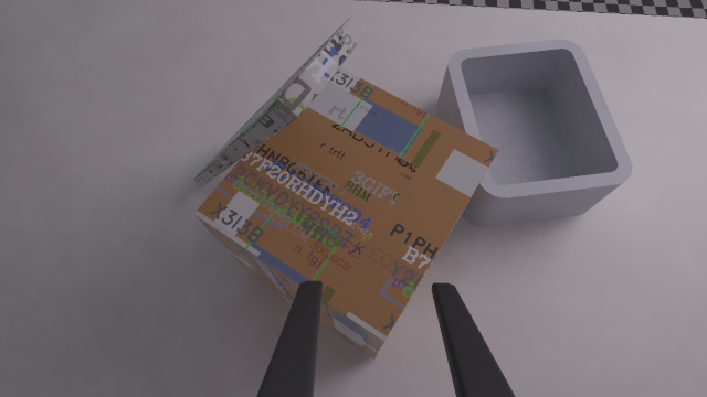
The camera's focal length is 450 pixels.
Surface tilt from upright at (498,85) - 0°
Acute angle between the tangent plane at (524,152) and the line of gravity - 90°
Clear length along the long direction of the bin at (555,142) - 4.0 inches
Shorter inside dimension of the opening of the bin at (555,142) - 3.3 inches
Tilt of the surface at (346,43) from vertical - 58°
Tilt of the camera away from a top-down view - 24°
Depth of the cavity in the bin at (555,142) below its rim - 1.8 inches
